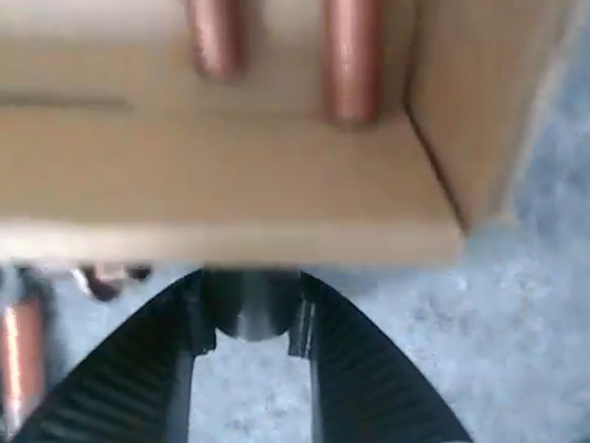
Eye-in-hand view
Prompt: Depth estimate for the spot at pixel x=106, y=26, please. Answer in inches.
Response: 3.9 inches.

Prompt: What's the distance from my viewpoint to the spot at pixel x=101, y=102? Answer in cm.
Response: 10.6 centimeters.

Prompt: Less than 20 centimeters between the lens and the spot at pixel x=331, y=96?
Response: Yes.

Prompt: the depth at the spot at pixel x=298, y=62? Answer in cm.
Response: 10.3 centimeters.

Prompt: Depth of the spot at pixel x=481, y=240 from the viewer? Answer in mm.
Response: 115 millimeters.

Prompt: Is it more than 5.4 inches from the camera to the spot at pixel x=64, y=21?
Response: No.

